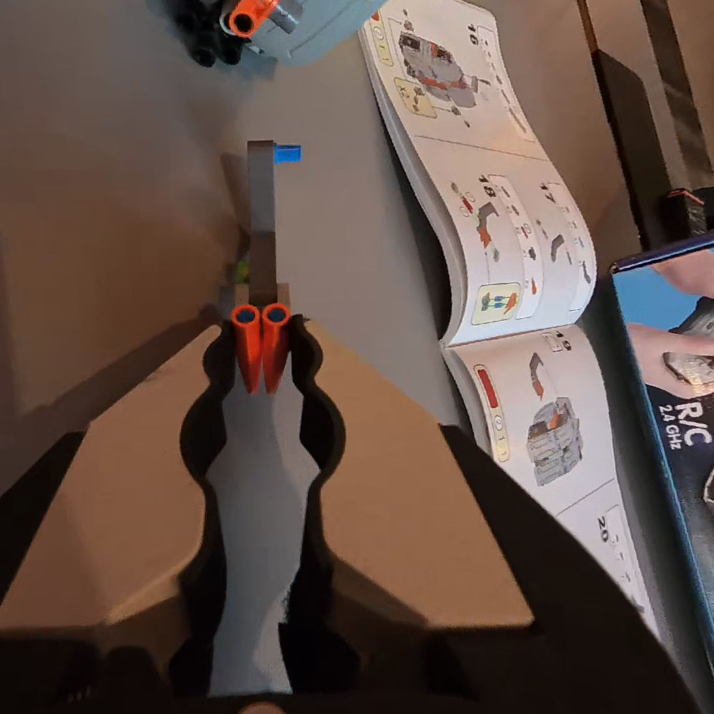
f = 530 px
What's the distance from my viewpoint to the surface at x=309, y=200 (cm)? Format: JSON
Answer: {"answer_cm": 19.0}
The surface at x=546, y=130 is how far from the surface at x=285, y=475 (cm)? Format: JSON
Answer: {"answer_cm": 29.2}
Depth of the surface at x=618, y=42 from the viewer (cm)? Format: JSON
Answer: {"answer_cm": 50.4}
